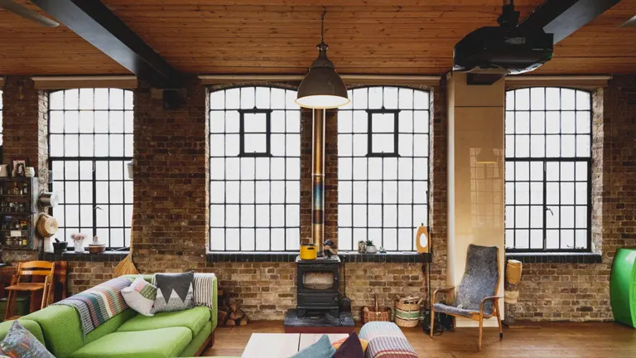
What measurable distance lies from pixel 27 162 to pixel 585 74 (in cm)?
796

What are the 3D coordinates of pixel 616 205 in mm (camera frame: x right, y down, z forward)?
(4194, 378, 5930)

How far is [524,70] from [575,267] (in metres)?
4.10

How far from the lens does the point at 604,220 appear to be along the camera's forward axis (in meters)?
5.93

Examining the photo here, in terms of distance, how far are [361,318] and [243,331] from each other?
5.29ft

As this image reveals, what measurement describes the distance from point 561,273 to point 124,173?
6.46 m

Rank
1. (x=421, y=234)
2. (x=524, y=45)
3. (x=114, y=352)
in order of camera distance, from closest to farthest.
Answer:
(x=524, y=45), (x=114, y=352), (x=421, y=234)

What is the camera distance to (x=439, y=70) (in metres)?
5.77

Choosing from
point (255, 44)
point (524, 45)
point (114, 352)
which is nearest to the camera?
point (524, 45)

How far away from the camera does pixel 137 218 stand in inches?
234

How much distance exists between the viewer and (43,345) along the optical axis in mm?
3098

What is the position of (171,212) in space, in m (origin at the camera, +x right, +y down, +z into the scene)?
(-2.06, 0.47, 5.94)

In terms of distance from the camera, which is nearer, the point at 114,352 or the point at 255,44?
the point at 114,352

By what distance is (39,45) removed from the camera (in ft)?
15.6

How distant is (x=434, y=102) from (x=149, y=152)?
409cm

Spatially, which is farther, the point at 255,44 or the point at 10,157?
the point at 10,157

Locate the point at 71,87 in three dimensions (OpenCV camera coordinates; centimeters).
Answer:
(-348, -129, 597)

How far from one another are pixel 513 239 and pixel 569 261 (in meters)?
0.76

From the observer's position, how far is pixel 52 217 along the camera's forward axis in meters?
5.98

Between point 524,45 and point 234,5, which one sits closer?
point 524,45

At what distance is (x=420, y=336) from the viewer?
5230mm

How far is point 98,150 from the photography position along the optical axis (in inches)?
248

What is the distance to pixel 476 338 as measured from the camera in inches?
203
